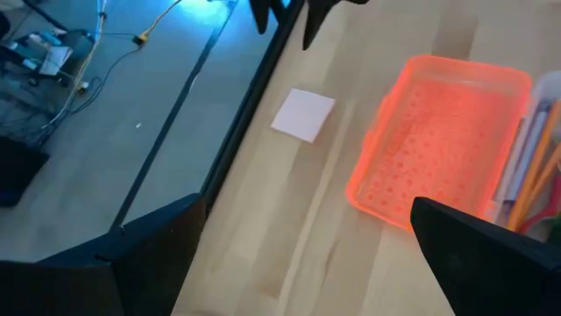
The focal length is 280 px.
> Give the along-axis distance from the fingertip plane to the orange lid at (434,132). A rough figure will do. Spell it out.
two hundred forty-four millimetres
> lateral offset of the orange lid at (434,132) from the gripper fingers? A rough figure will do. Spell it out.
right by one hundred seventy-six millimetres
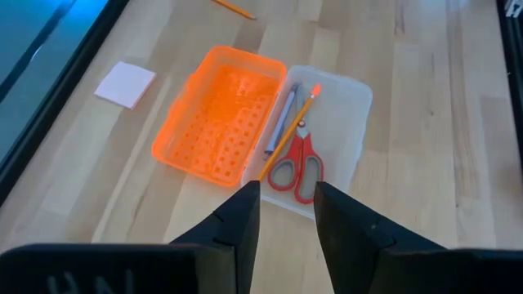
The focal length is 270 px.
> Give the along-axis distance from the fingertip plane to the orange pencil at (293,129). A rough figure will do. Spell it out.
two hundred ninety millimetres
> lateral offset of the orange pencil at (293,129) from the gripper fingers? A rough figure will do. Spell it out.
right by thirty-four millimetres
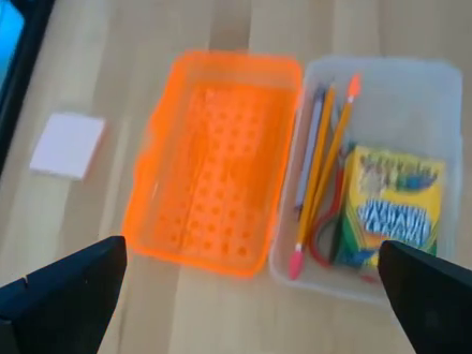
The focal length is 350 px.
> Give the along-axis distance from the fingertip plane to the green-and-yellow crayon box at (399,206). A rough figure will do. Spell it out.
one hundred fifty-one millimetres
> lateral offset of the red-handled scissors at (335,232) from the gripper fingers? A rough figure will do. Spell it out.
right by eighty-five millimetres
